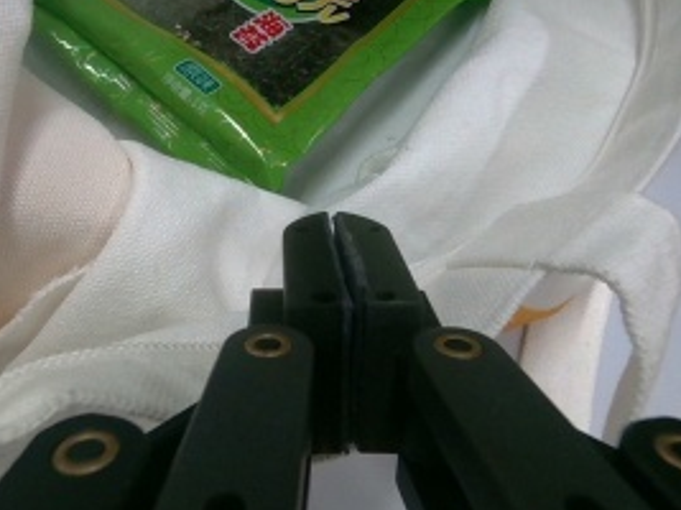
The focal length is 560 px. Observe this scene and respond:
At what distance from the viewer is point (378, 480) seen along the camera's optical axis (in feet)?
0.495

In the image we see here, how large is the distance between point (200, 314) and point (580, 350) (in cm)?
11.6

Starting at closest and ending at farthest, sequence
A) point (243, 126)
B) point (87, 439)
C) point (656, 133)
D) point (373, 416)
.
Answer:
point (87, 439) → point (373, 416) → point (243, 126) → point (656, 133)

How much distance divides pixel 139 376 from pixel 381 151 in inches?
4.61

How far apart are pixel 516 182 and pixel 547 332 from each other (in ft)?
0.151

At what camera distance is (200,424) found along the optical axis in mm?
60

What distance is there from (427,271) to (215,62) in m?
0.087

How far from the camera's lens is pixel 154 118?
154 mm

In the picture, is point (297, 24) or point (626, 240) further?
point (297, 24)

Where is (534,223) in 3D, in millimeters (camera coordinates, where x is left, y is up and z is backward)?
(-42, 7, -126)

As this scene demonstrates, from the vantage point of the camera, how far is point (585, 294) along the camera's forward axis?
174 mm

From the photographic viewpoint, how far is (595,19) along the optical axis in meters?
0.196

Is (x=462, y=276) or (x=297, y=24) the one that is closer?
(x=462, y=276)

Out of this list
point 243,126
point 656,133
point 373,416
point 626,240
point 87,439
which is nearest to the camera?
point 87,439

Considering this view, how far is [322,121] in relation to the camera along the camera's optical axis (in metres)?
0.161

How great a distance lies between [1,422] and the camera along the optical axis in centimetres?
8.1

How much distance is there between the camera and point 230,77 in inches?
6.21

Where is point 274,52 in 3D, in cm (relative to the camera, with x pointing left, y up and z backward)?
(2.0, 6.1, -16.8)

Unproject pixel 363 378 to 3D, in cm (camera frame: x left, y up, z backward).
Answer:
(-0.3, -1.9, -8.3)

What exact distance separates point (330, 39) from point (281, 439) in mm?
146

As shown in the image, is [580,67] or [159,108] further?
[580,67]

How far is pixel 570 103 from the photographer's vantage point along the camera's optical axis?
180mm

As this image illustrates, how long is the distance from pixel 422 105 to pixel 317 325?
13.6 centimetres
